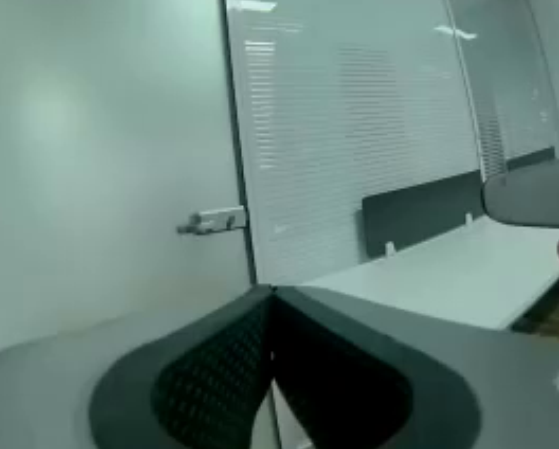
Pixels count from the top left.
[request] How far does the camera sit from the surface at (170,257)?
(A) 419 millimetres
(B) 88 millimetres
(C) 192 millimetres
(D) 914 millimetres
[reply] D
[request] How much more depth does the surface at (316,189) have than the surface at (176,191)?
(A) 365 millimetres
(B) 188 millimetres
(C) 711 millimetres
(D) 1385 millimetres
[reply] B
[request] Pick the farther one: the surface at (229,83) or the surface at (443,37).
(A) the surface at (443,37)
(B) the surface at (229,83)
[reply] A
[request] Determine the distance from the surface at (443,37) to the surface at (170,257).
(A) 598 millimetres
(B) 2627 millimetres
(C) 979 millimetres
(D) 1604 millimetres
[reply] D
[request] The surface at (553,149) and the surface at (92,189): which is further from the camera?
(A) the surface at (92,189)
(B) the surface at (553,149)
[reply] B
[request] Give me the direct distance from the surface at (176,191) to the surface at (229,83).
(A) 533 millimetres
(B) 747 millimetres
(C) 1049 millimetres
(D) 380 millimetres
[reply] D
